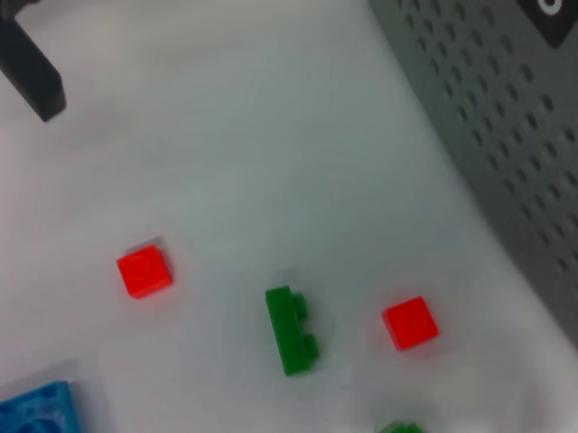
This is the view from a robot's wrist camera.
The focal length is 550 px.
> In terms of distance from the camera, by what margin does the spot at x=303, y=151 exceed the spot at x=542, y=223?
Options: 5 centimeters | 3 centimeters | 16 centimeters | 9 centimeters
5 centimeters
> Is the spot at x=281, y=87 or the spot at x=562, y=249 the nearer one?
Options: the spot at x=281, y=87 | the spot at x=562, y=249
the spot at x=562, y=249
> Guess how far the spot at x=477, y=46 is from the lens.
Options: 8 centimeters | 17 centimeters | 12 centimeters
17 centimeters
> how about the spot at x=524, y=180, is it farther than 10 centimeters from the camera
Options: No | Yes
Yes
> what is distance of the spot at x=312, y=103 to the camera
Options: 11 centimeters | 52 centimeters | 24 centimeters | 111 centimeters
24 centimeters
